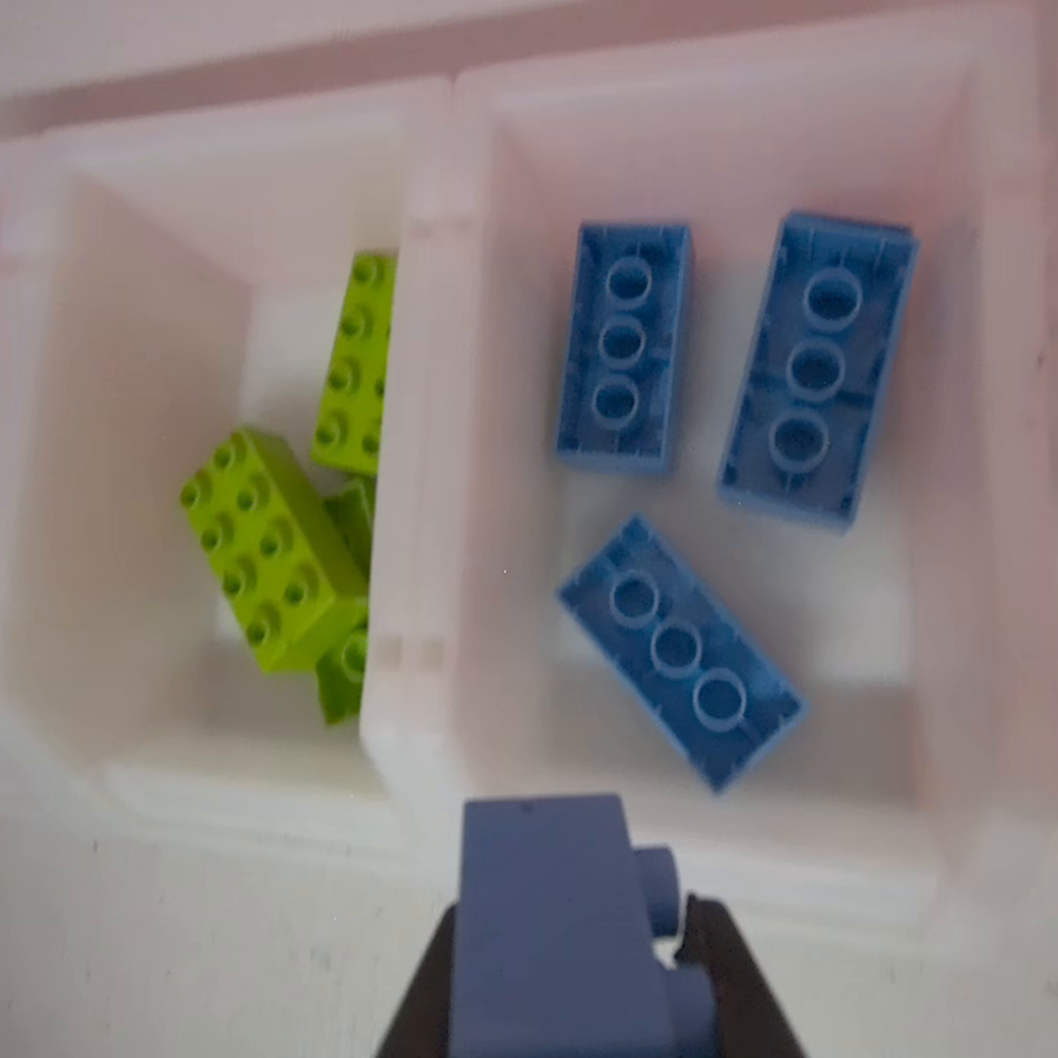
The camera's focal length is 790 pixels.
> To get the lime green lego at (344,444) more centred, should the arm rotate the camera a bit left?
Yes.
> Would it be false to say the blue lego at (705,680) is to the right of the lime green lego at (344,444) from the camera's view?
No.
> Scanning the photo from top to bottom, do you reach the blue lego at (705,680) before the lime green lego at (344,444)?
No.
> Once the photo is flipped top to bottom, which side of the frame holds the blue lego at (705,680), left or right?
Right.
